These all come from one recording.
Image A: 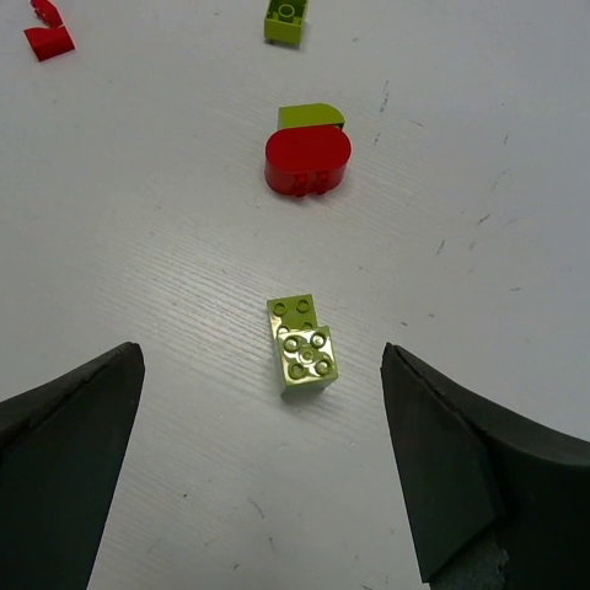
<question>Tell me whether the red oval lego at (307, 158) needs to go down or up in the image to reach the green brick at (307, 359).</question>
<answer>down</answer>
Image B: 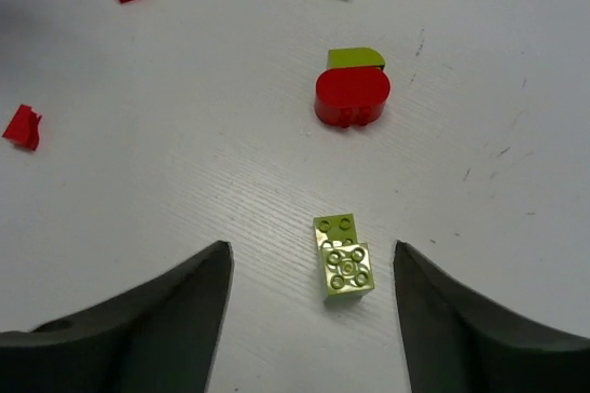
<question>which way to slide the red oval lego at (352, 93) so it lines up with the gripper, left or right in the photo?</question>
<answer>left</answer>
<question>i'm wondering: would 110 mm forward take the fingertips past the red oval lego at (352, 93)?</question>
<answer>No</answer>
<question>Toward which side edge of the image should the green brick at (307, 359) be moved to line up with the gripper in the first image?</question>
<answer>left</answer>
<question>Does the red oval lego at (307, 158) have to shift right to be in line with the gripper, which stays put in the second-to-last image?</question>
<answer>No</answer>
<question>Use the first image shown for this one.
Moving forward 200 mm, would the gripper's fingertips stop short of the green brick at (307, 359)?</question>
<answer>No</answer>
